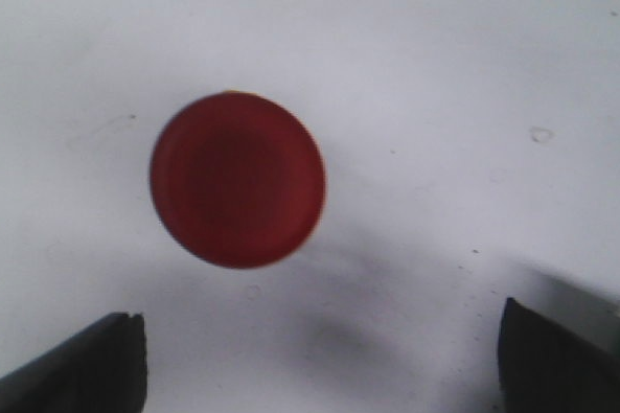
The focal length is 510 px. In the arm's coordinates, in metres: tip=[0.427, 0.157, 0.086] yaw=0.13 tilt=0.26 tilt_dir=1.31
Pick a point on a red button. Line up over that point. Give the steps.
Red button: pixel (237, 180)
Spot straight below the gripper: (297, 293)
Gap right in the picture: about -0.020 m
Gap up in the picture: about 0.043 m
Picture right, in the arm's axes = (cos(yaw), sin(yaw)) = (cos(0.13), sin(0.13)) = (0.992, 0.130)
Picture up, in the arm's axes = (-sin(yaw), cos(yaw)) = (-0.130, 0.992)
Move = gap right * picture right + gap up * picture up = -0.020 * (0.992, 0.130) + 0.043 * (-0.130, 0.992) = (-0.025, 0.040) m
New position = tip + move = (0.427, 0.157) + (-0.025, 0.040) = (0.402, 0.197) m
Distance to move = sqrt((-0.025)^2 + 0.040^2) = 0.047 m
Lined up before the move (within 0.02 m)? 0.047 >= 0.02, so no
